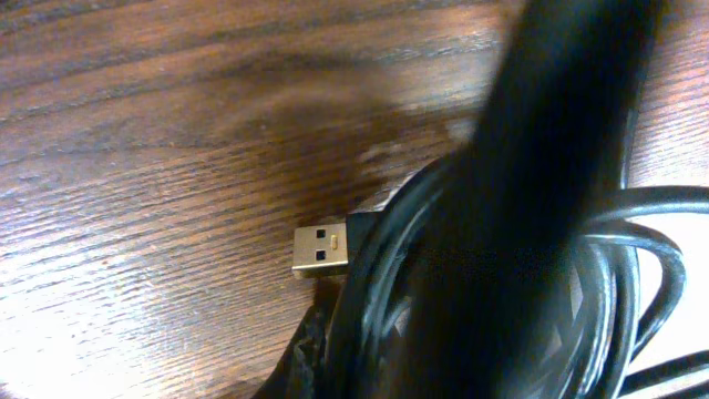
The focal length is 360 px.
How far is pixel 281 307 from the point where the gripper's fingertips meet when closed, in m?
0.019

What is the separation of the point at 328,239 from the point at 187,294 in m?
0.037

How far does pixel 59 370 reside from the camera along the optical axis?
0.277 ft

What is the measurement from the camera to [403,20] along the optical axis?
7.8 cm

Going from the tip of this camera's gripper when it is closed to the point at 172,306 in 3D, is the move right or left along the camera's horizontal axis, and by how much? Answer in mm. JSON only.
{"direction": "left", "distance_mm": 44}

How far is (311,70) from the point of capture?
0.251ft

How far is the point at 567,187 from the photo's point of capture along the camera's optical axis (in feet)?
0.316

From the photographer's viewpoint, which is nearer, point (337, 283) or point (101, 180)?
point (101, 180)

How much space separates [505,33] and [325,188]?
5.7 cm

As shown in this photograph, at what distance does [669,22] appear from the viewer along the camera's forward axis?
0.320 feet

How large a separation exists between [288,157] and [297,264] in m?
0.025

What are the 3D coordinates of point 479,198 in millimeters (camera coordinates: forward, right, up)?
(91, 31, 0)

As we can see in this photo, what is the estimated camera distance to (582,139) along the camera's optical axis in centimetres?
9.7

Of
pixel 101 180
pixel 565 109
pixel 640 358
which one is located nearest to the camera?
pixel 101 180

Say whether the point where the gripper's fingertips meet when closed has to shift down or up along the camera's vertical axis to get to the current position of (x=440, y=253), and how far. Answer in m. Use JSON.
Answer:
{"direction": "up", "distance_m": 0.021}

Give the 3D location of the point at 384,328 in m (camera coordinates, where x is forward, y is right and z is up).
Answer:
(0.083, 0.007, -0.030)

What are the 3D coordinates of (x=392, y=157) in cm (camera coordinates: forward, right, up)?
(8.9, 0.9, 1.0)

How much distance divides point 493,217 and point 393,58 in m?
0.046

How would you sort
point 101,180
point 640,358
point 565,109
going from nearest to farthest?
point 101,180
point 565,109
point 640,358

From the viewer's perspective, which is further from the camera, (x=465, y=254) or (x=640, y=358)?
(x=640, y=358)

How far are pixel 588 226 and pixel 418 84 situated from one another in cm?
5.9

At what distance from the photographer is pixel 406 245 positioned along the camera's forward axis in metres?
0.086

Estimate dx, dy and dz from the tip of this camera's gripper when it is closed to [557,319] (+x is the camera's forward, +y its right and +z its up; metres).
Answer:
(0.008, 0.060, -0.001)

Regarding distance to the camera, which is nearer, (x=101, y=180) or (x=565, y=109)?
(x=101, y=180)

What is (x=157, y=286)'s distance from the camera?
0.084 meters

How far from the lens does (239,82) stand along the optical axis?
7.3 centimetres
